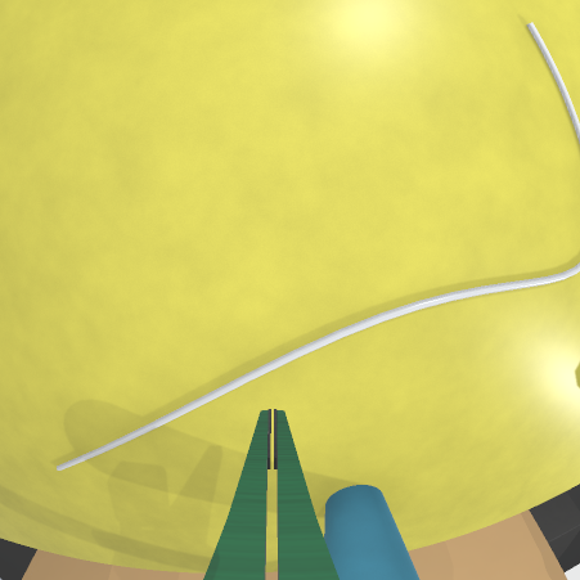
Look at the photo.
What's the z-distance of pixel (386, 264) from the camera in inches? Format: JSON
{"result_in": 8.1}
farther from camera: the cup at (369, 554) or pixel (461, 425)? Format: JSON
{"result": "pixel (461, 425)"}
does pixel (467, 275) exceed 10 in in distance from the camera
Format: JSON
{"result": false}
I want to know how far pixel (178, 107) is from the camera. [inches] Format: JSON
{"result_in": 6.8}
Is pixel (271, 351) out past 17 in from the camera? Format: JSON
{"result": false}
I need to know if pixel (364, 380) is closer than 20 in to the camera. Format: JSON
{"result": true}
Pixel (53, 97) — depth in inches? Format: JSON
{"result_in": 6.4}
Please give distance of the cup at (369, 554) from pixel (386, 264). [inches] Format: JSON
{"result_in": 7.9}
